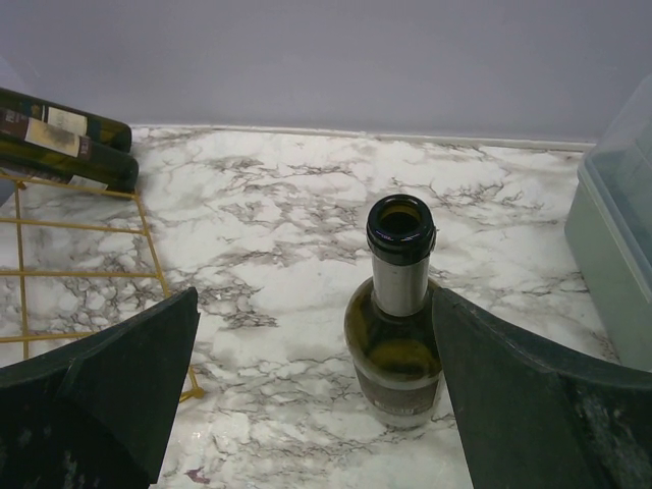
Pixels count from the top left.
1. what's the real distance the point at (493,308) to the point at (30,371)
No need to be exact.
0.44 meters
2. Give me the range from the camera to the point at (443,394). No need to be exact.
0.40 meters
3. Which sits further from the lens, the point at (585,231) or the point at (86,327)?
the point at (86,327)
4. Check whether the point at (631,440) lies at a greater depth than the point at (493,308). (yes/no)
no
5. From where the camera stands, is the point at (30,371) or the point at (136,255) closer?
the point at (30,371)
